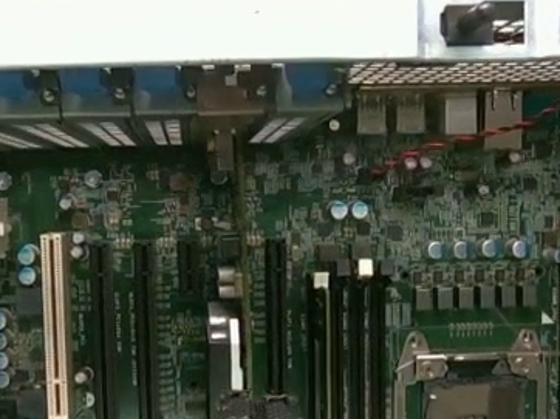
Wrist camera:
How far away from the viewer does the surface at (327, 271) sit?
[1] 206.0 centimetres
[2] 55.9 centimetres
[3] 29.1 centimetres
[4] 107.3 centimetres
Answer:
3
I need to know: is the surface at (92, 296) nearer the camera than the surface at (228, 316) is?
[1] No
[2] Yes
Answer:
1
Depth reading at the surface at (197, 393)?
[1] 13.2 centimetres
[2] 28.4 centimetres
Answer:
2
how far away is the surface at (25, 269) from the camera in this shot
[1] 26.5 centimetres
[2] 47.2 centimetres
Answer:
1
